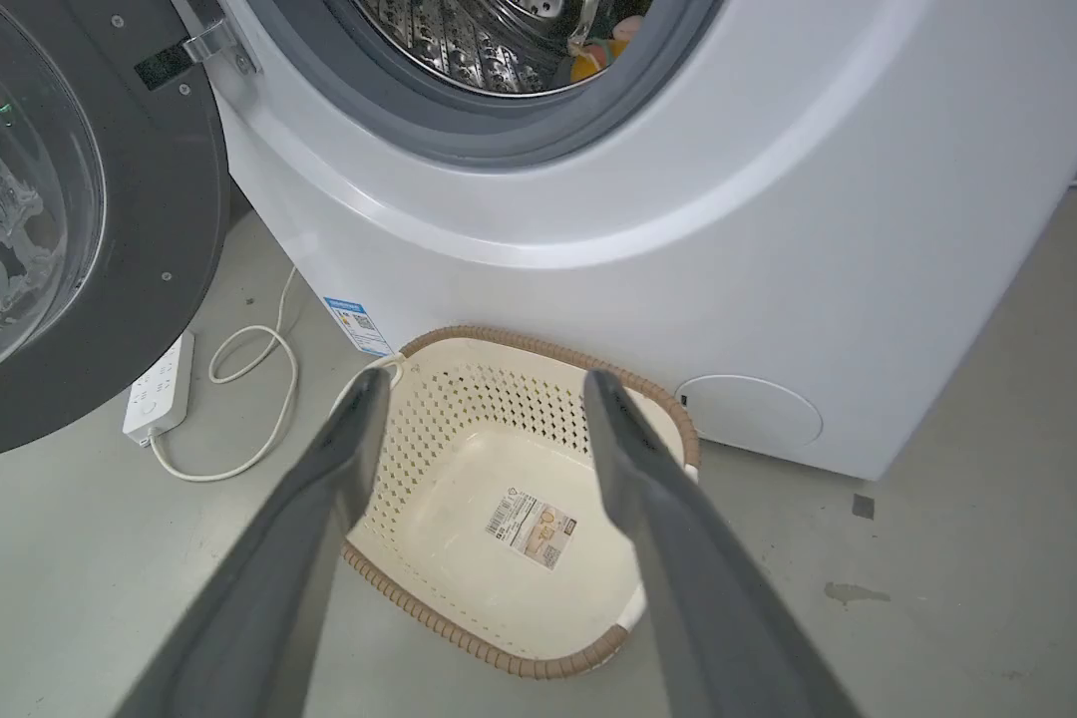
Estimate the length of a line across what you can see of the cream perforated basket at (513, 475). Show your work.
Actual span ≈ 25.3 cm
Endpoints: (449, 640), (564, 348)
Span in the image = √((564 - 449)² + (640 - 348)²) = 314 px
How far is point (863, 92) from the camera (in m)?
0.21
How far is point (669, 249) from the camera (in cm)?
32.1
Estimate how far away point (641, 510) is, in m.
0.08
